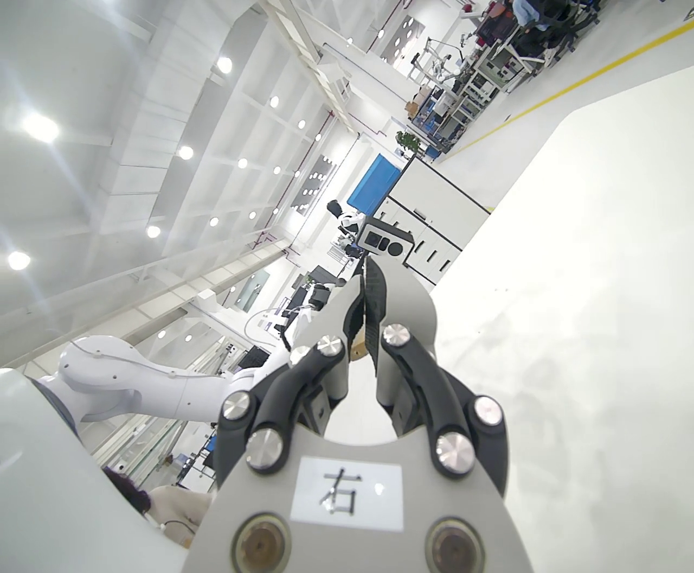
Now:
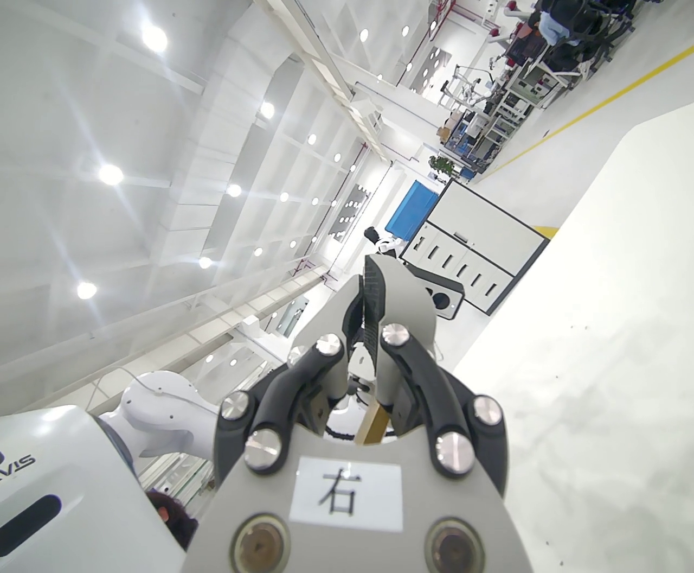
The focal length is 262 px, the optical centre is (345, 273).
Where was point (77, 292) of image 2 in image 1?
[9, 262]
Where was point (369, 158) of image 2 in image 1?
[336, 128]
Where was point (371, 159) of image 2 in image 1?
[337, 129]
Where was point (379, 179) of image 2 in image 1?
[345, 152]
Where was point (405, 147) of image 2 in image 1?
[373, 120]
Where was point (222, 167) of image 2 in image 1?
[171, 126]
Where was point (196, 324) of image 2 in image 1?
[145, 298]
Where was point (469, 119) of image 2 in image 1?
[437, 96]
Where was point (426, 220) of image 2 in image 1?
[387, 195]
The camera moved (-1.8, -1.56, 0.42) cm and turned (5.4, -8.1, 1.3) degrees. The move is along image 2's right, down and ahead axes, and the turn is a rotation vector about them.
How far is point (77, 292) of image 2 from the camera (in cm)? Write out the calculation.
In image 1: (9, 262)
Lens distortion: too large to triangulate
Depth by eye: about 287.0 cm
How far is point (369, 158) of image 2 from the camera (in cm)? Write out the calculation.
In image 1: (336, 128)
Lens distortion: small
Without the rotation = (336, 128) rotated by (-5.4, 8.1, -1.3) degrees = (370, 158)
Disparity in x = 370 - 369 = 1 px, too small to triangulate
Depth by eye: about 653.0 cm
